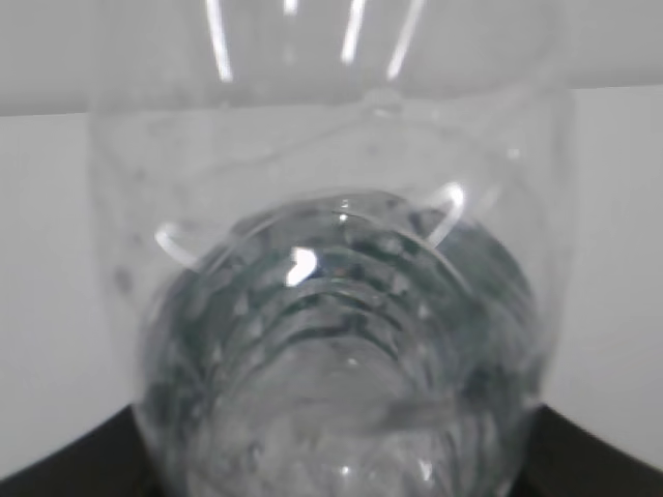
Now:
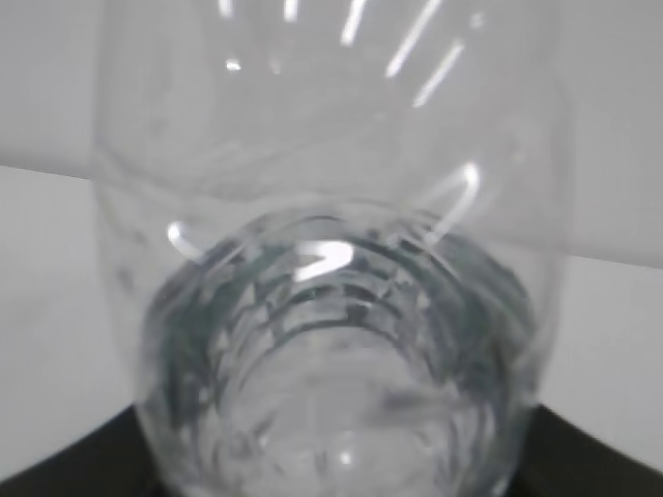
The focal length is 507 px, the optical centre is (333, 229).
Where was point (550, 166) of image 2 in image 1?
out of view
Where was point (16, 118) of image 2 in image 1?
out of view
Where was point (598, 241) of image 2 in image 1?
[595, 58]
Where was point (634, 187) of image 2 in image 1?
out of view
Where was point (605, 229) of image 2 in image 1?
[603, 36]
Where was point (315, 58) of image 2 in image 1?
out of view
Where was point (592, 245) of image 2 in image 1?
[587, 66]
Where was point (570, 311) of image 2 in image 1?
[572, 148]
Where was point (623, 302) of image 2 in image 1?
[643, 124]
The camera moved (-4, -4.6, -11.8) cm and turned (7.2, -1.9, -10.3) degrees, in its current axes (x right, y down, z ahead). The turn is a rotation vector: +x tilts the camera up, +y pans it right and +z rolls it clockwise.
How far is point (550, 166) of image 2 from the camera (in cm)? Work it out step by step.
Same point in image 1: out of view, so can't triangulate
Depth ~ 41.3 cm
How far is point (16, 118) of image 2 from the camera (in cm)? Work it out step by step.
Same point in image 1: out of view, so can't triangulate
Depth ~ 59.6 cm
